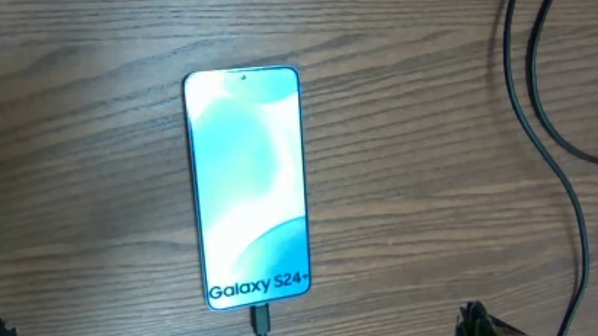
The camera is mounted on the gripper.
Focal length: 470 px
<question>Could you figure out which of the spot at (496, 312) and the spot at (141, 61) is farther away?</question>
<answer>the spot at (496, 312)</answer>
<question>Distance of the spot at (323, 21) from the lens?</question>
<answer>approximately 320 mm</answer>
<question>Less than 200 mm from the camera: is that where the spot at (469, 128) is? Answer yes or no.</question>
<answer>no</answer>
